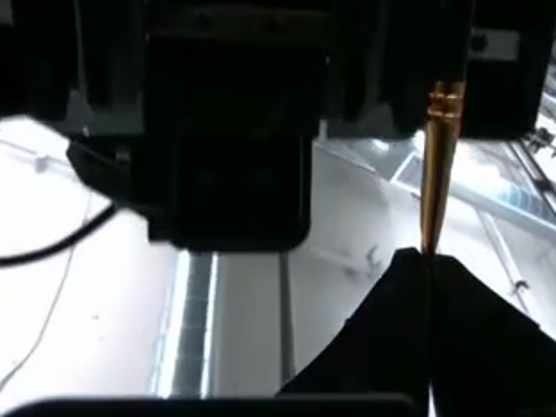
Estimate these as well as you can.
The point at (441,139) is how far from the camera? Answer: It's about 4.0 inches away.
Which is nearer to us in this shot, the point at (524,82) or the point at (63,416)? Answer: The nearer one is the point at (63,416).
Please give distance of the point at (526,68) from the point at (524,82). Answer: 0.2 inches or so.
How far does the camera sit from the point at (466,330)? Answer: I'd say 2.9 inches.
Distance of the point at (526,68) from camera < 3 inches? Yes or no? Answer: No.
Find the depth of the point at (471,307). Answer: Close to 3.1 inches.
